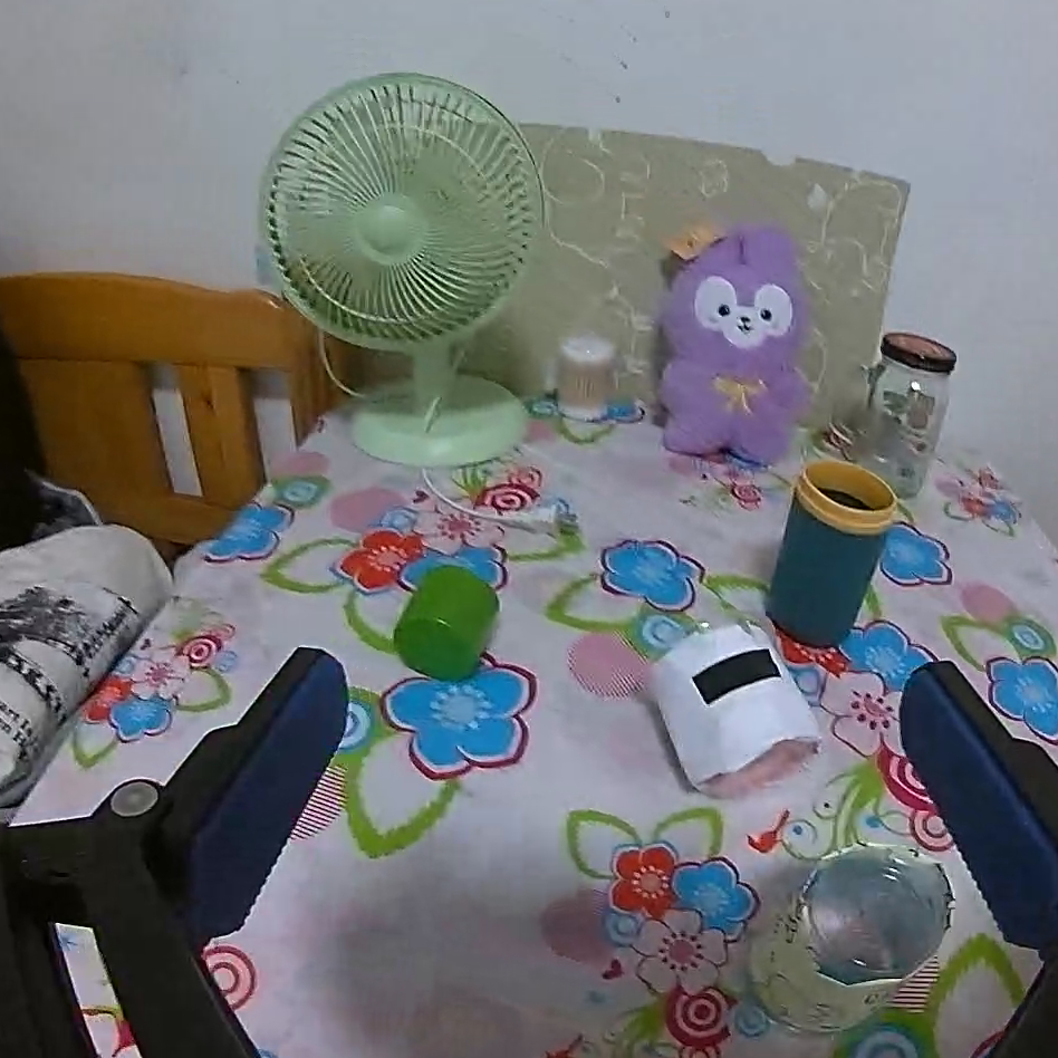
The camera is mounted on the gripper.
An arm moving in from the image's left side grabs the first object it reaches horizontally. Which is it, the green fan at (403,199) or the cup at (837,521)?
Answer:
the green fan
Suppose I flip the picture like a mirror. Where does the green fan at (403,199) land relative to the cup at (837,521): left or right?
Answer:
right
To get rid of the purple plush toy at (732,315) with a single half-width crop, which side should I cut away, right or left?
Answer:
right
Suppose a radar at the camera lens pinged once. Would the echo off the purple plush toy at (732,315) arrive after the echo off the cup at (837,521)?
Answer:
yes
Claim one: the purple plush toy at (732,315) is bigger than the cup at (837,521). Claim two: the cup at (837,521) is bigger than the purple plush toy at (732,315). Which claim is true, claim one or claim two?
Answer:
claim one
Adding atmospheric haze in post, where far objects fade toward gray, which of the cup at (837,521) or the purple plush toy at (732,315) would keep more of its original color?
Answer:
the cup
